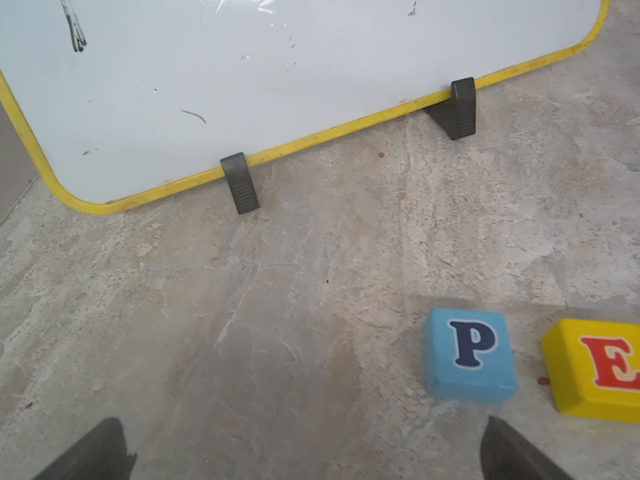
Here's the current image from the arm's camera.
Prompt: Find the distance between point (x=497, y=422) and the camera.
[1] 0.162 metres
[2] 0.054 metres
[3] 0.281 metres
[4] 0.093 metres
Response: 4

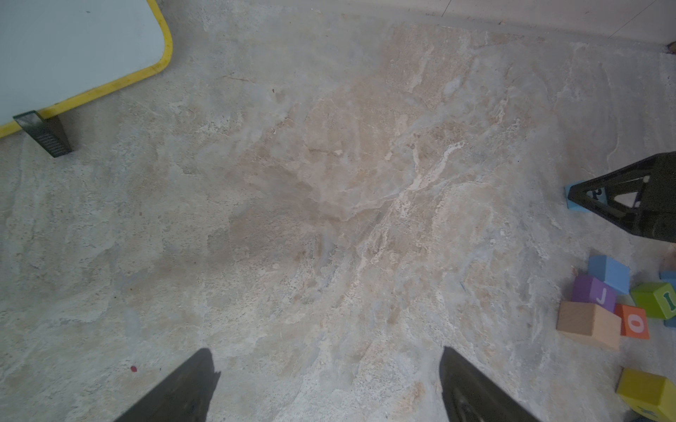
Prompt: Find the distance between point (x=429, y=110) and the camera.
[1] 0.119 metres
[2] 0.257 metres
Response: 2

